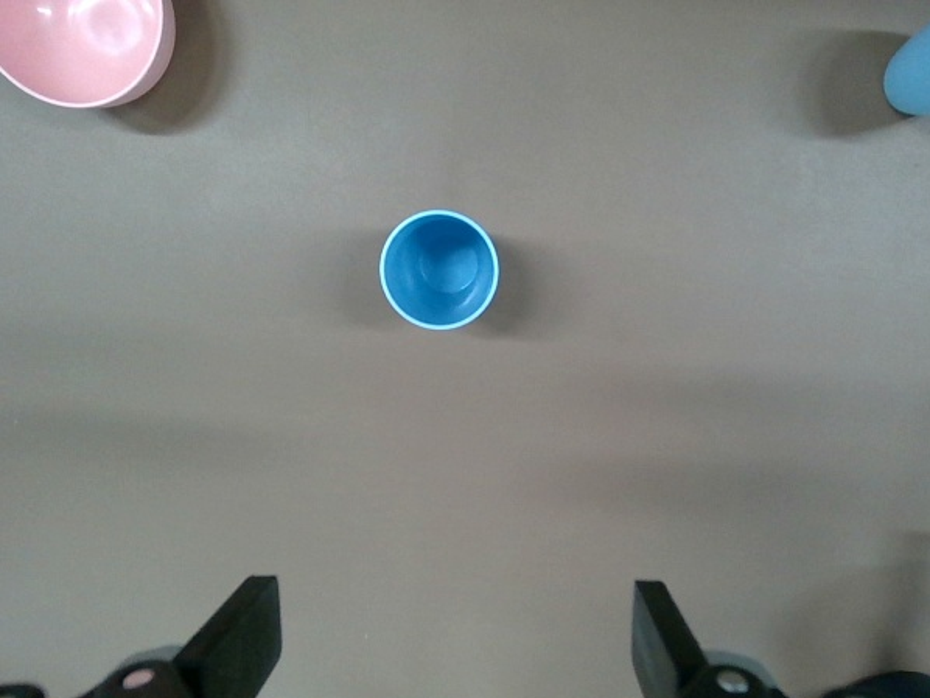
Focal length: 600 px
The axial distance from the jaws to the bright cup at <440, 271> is 0.35 m.
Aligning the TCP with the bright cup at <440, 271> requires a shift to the left.
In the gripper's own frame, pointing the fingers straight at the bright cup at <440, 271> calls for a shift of 0.04 m to the left and 0.11 m up.
